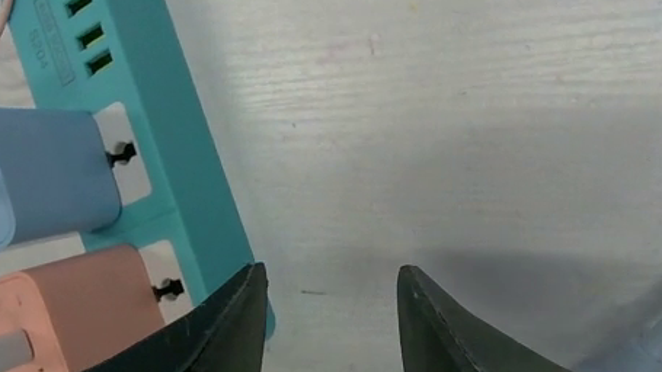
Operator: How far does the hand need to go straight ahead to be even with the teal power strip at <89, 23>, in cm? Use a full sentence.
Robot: Moving straight along its axis, the tool tip reaches the level of the teal power strip at <89, 23> after 9.0 cm.
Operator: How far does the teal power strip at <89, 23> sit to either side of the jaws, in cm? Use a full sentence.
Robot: To be in line with the teal power strip at <89, 23>, the fingertips should slide 8.2 cm left.
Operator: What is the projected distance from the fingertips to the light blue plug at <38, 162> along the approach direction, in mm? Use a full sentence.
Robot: Looking down the gripper's axis, the fingertips are behind the light blue plug at <38, 162> by 39 mm.
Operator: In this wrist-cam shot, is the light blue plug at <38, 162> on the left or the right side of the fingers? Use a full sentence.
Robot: In this image, the light blue plug at <38, 162> sits on the gripper's left.
